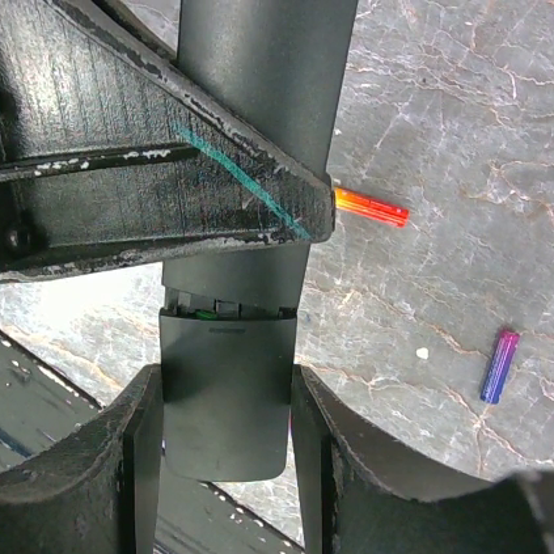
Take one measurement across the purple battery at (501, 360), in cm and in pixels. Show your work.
Physical span ≈ 4.3 cm
Opposite edges: (489, 402), (510, 330)
Span in pixels = √((510 − 489)² + (402 − 330)²) = 75 px
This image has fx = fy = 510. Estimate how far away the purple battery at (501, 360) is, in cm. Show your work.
Distance from the camera = focal length × physical span / span in pixels = 510 × 4.3 / 75 = 29.2 cm
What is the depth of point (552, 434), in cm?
30.5
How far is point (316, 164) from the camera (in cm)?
12.1
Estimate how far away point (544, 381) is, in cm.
29.8
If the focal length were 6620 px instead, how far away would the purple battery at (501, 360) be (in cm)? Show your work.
Distance from the camera = focal length × physical span / span in pixels = 6620 × 4.3 / 75 = 379.5 cm
